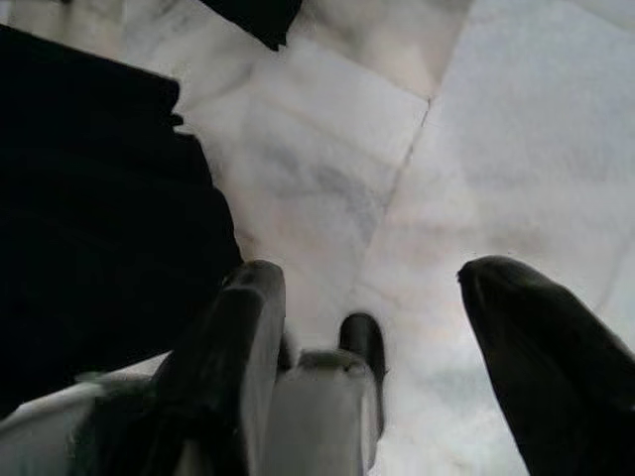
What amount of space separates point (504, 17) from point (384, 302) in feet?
1.487

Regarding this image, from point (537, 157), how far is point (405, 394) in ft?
1.296

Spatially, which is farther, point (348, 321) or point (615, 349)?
point (348, 321)

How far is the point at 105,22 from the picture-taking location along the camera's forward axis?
844 millimetres

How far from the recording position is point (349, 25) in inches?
25.44

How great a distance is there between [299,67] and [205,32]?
0.763 feet

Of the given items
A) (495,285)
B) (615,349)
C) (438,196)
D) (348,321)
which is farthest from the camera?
(438,196)

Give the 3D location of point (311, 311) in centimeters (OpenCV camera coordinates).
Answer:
(-1.2, 12.7, 65.5)

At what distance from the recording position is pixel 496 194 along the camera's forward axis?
0.574 metres

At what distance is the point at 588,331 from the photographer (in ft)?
0.214

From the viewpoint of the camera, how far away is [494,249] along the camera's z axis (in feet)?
1.880

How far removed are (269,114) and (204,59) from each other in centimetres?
19.5

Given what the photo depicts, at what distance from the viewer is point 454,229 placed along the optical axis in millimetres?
589

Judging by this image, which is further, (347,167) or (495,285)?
(347,167)

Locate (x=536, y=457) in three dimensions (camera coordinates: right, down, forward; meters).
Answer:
(0.039, 0.040, 0.071)

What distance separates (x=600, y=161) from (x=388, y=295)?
1.126 feet

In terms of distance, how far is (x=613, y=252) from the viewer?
53.5 centimetres

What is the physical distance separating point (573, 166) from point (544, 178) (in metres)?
0.040

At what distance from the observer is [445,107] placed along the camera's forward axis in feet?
1.958

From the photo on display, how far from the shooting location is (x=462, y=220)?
0.586 metres

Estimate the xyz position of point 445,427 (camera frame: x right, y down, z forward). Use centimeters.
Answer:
(18.8, 28.6, 58.8)

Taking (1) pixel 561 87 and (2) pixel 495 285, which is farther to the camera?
(1) pixel 561 87

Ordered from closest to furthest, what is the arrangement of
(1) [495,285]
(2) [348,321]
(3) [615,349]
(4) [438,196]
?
(3) [615,349] < (1) [495,285] < (2) [348,321] < (4) [438,196]
